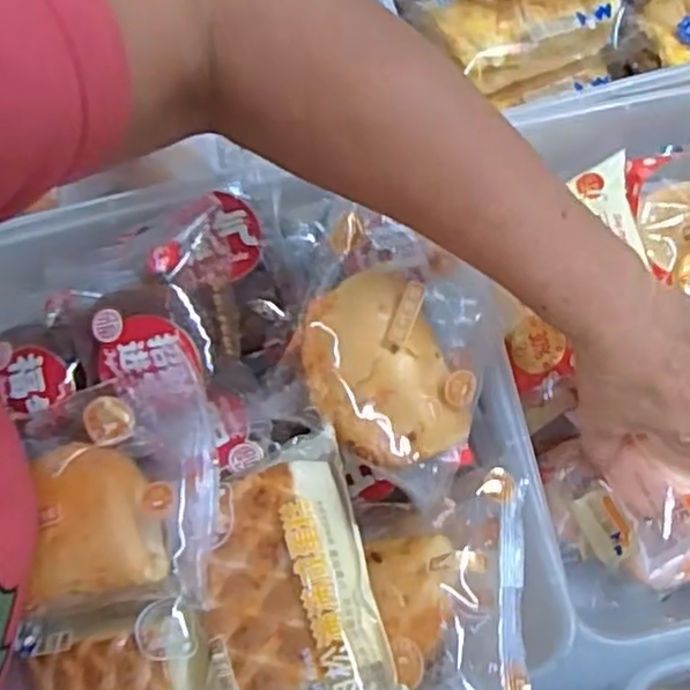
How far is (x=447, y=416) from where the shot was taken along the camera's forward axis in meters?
0.343

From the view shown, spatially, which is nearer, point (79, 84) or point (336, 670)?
point (79, 84)

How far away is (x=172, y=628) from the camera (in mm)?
319

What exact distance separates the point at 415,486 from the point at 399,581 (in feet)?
0.151

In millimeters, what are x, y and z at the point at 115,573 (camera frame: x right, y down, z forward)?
(-99, 102, 322)

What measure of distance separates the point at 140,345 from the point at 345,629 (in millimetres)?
154

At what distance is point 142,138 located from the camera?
27.9cm

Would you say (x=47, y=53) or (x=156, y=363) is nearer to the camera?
(x=47, y=53)

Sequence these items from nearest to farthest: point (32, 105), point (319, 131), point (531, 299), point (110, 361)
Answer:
point (32, 105) → point (319, 131) → point (531, 299) → point (110, 361)

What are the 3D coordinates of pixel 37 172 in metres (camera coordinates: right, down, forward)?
(-0.090, -0.048, 0.244)

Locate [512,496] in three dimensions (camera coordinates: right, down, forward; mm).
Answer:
(78, 71, 332)

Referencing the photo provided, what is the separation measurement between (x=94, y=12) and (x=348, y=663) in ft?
0.764

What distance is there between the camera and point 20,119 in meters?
0.222

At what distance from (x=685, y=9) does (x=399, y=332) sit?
276 mm

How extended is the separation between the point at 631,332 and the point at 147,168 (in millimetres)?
251

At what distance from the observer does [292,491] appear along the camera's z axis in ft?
1.038

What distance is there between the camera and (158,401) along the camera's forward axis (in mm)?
350

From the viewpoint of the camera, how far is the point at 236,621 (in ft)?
1.018

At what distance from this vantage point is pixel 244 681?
300mm

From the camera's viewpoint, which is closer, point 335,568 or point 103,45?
point 103,45

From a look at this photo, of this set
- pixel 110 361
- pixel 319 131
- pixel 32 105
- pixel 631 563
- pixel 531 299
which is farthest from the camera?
pixel 631 563

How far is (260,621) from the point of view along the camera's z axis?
30.7cm

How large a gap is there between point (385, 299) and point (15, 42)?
0.176m
